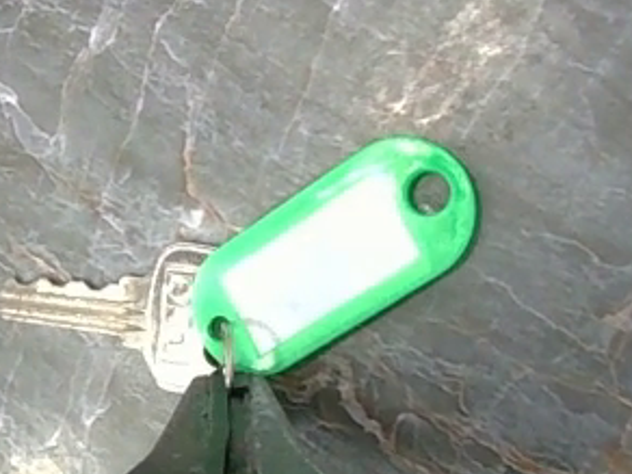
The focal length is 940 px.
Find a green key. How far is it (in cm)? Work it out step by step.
Location: (369, 232)
Endpoints: (207, 333), (465, 172)
Size in the image = √((465 - 207)² + (333 - 172)²) = 304 px
Real size ≈ 4.9 cm
Depth = focal length × real size / size in the image = 940 × 4.9 / 304 = 15.2 cm
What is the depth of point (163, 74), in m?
0.154
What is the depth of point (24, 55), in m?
0.165
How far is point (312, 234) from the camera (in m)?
0.142
